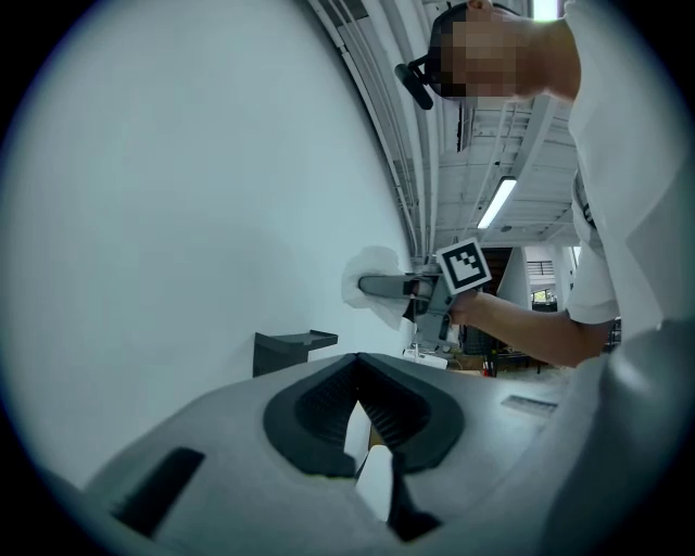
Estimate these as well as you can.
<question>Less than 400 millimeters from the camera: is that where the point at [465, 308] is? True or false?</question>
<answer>True.</answer>
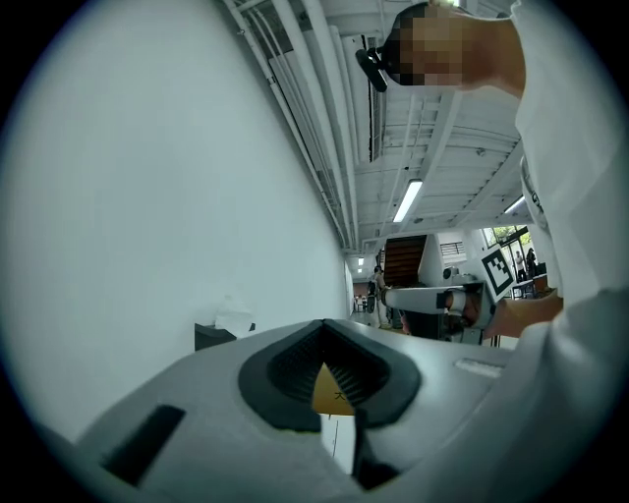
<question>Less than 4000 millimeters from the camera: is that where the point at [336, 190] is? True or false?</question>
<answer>True.</answer>
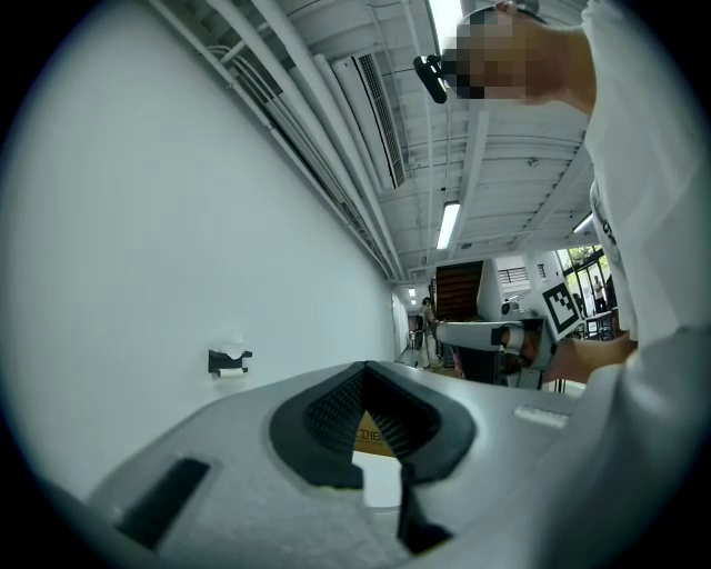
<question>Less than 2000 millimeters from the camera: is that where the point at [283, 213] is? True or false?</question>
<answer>True.</answer>
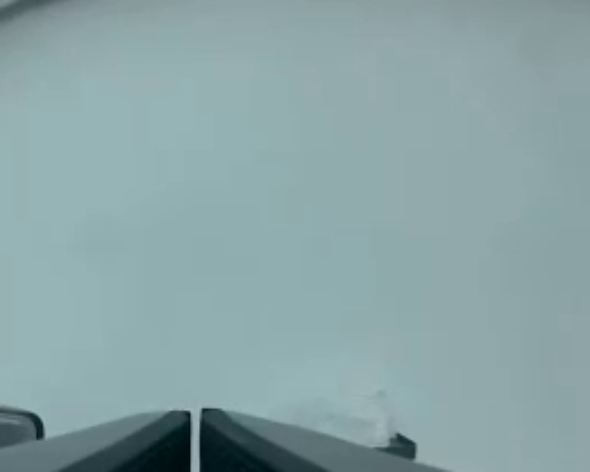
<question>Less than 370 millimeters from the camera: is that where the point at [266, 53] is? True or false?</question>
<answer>False.</answer>
